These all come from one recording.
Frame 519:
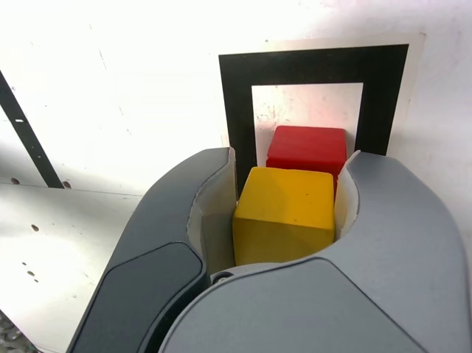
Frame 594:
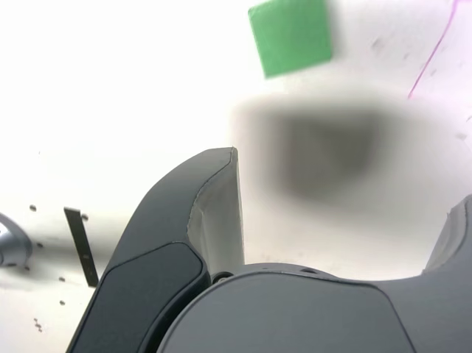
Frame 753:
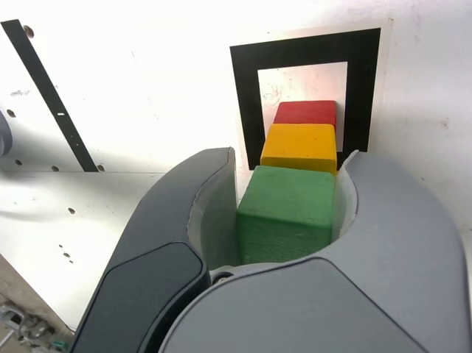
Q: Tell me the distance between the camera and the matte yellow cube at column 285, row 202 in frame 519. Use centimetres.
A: 11.3 cm
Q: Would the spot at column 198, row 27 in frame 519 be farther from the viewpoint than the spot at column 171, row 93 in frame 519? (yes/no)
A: no
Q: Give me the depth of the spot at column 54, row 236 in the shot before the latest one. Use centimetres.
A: 35.7 cm
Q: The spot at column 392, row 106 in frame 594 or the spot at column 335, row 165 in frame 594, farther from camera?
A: the spot at column 335, row 165 in frame 594
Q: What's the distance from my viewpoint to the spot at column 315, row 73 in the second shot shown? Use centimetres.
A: 20.7 cm
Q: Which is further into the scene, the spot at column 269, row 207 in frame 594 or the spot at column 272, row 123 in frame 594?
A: the spot at column 269, row 207 in frame 594
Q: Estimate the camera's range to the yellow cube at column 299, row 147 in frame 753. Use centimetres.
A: 16.0 cm
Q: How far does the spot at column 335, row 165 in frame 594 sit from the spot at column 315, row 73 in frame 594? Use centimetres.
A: 8.0 cm
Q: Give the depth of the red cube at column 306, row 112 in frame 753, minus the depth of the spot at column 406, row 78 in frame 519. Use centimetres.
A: 5.1 cm
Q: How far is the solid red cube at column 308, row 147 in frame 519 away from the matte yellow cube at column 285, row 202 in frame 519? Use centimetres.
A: 5.0 cm
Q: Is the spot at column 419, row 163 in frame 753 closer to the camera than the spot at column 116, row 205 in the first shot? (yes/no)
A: yes
